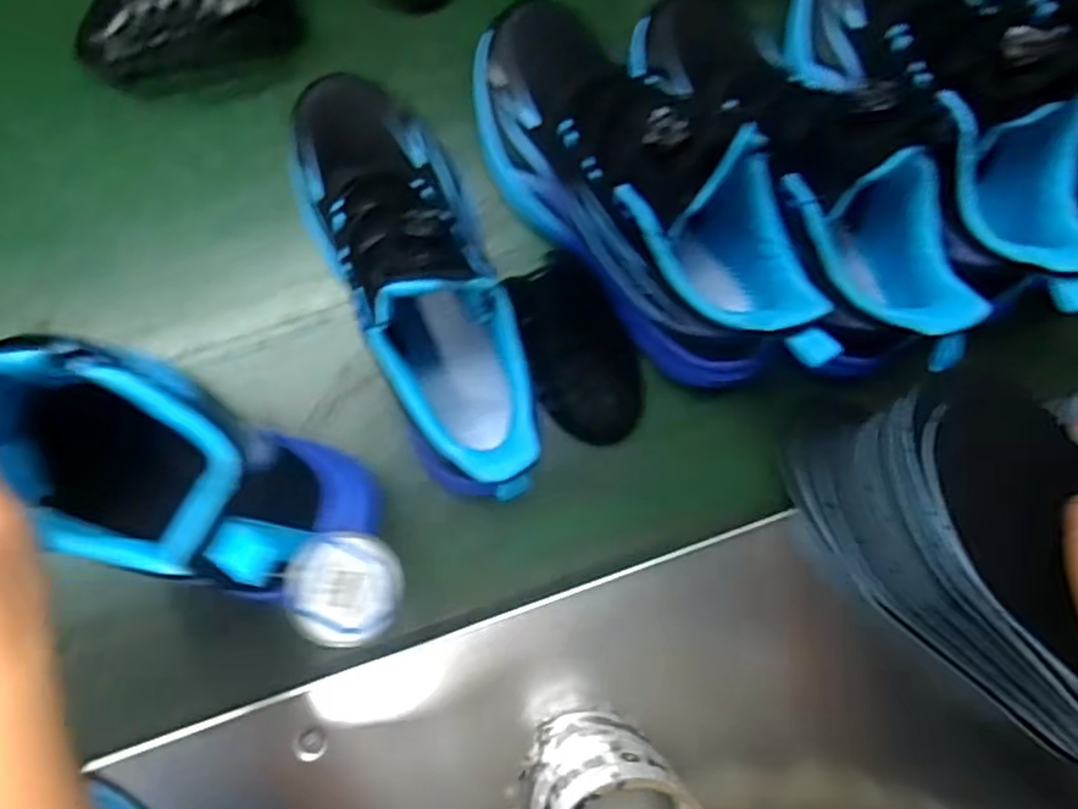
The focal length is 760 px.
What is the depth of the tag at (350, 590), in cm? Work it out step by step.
Edge pixels: (280, 590), (403, 590)
Real size across the line of sight ≈ 5.5 cm
Size in the image = 403 - 280 = 123 px
Depth = focal length × real size / size in the image = 760 × 5.5 / 123 = 34.0 cm
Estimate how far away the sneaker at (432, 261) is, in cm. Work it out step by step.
Edge pixels: (322, 76), (520, 494)
Real size across the line of sight ≈ 25.9 cm
Size in the image = √((520 - 322)² + (494 - 76)²) = 463 px
Depth = focal length × real size / size in the image = 760 × 25.9 / 463 = 42.5 cm
